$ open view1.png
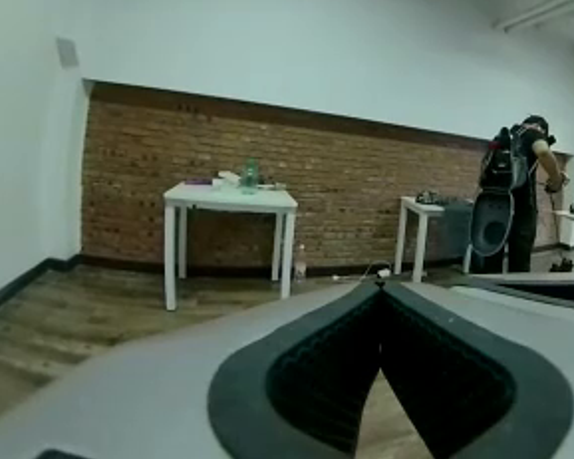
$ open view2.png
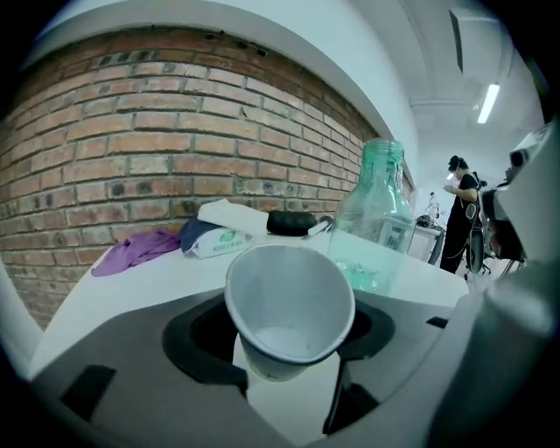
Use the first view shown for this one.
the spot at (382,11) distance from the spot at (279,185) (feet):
5.8
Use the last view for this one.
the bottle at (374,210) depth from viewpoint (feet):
0.5
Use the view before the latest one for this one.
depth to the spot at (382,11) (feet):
6.6
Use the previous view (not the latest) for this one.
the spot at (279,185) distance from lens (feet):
7.7
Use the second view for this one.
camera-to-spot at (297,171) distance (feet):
1.6
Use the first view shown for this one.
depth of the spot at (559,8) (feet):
5.0
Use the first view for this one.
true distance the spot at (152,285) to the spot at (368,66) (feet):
7.9
